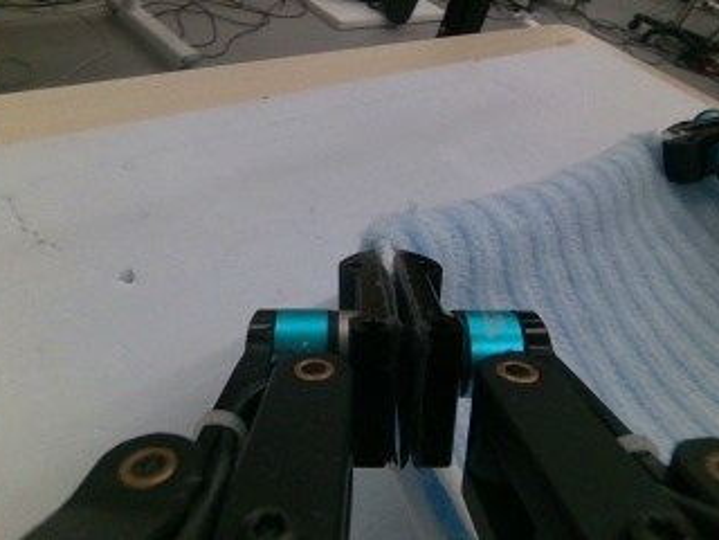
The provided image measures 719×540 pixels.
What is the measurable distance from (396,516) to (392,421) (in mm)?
72

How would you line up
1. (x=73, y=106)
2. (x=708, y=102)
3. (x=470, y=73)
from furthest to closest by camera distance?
(x=708, y=102)
(x=470, y=73)
(x=73, y=106)

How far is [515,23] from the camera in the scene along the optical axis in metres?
2.652

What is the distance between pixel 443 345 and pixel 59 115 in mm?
230

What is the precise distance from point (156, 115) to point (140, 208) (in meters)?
0.071

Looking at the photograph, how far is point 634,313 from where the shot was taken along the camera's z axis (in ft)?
0.695

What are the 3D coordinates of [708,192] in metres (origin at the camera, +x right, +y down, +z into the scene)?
(0.178, -0.040, 0.255)

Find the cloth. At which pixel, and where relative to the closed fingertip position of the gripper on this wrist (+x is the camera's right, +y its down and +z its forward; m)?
(580, 246), offset (0.092, -0.018, 0.104)

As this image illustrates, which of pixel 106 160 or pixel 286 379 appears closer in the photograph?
pixel 286 379

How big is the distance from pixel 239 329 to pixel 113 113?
0.469 ft

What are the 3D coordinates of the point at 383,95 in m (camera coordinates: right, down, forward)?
(0.015, -0.113, 0.316)

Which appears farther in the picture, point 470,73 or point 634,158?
point 470,73

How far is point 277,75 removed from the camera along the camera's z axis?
302 mm

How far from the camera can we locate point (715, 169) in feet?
0.778

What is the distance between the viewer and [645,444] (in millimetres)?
63

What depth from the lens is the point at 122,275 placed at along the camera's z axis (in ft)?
0.561

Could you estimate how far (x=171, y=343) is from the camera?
158mm

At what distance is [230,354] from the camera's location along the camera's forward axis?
16.1 cm
